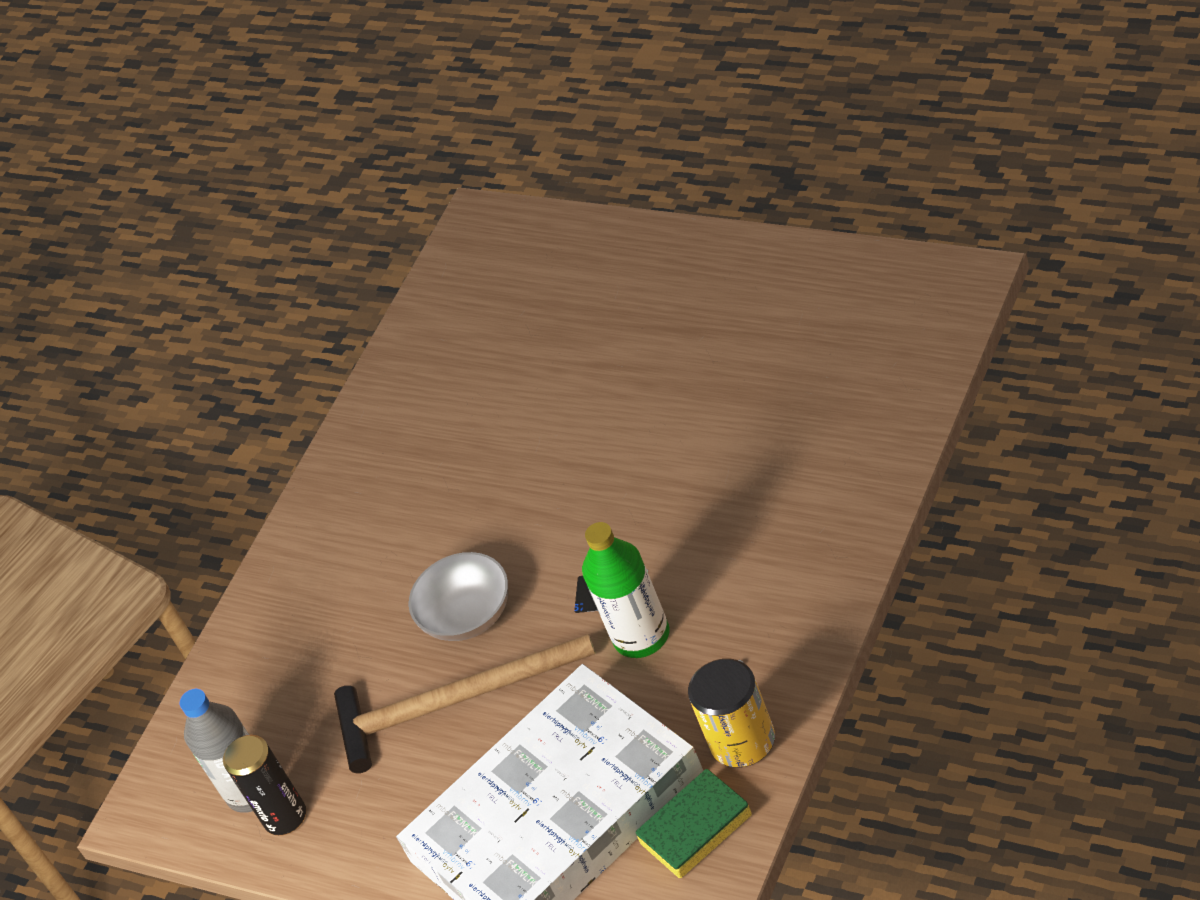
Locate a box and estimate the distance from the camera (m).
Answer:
[552, 798], 2.911 m

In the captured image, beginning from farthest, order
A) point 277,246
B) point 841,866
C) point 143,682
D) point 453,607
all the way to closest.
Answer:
point 277,246
point 143,682
point 841,866
point 453,607

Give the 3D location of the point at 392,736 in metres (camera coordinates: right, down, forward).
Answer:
(-0.239, 0.330, 3.094)

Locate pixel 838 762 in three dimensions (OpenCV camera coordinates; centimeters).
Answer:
(35.7, 46.8, 402.1)

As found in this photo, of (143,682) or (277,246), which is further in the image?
(277,246)

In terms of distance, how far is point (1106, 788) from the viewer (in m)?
3.872

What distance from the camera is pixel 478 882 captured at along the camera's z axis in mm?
2866

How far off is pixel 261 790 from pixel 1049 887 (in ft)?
4.342

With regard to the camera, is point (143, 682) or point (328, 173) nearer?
point (143, 682)

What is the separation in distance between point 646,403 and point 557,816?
63.4 cm

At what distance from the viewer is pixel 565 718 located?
117.18 inches

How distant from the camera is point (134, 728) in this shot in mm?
4426

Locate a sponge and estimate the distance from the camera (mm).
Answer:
(693, 823), 2880 mm

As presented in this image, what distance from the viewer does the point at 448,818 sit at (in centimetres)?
293.1

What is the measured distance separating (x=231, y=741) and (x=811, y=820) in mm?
1235

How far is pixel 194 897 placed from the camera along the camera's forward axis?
13.690ft

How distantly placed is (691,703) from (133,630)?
4.323 feet

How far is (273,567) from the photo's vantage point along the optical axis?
130.42 inches

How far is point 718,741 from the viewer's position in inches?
114.34
